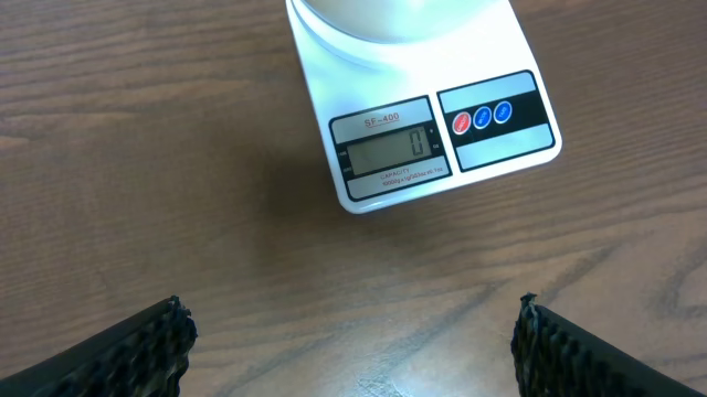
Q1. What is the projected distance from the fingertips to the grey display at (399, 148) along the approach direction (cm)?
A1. 14.7

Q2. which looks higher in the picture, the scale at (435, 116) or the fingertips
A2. the scale at (435, 116)

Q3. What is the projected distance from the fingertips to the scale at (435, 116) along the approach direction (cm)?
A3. 16.0

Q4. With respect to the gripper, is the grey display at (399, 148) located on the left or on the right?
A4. right

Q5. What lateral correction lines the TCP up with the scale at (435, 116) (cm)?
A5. 5.2 right

